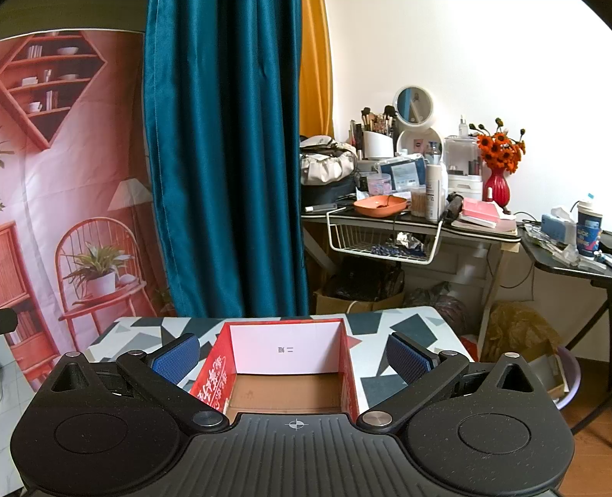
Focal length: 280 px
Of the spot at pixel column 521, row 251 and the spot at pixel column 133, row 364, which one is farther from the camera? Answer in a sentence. Of the pair the spot at pixel column 133, row 364 and the spot at pixel column 521, row 251, the one farther out is the spot at pixel column 521, row 251.
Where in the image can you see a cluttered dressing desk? column 414, row 225
